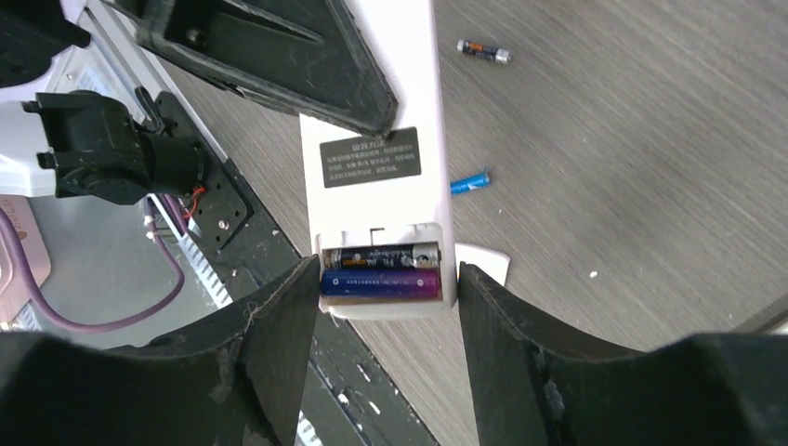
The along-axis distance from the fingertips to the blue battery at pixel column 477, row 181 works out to 5.6 in.
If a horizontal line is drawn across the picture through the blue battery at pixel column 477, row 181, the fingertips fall below it.
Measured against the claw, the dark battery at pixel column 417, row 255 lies right.
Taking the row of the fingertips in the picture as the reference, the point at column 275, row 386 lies below it.
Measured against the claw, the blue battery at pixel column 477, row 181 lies right.
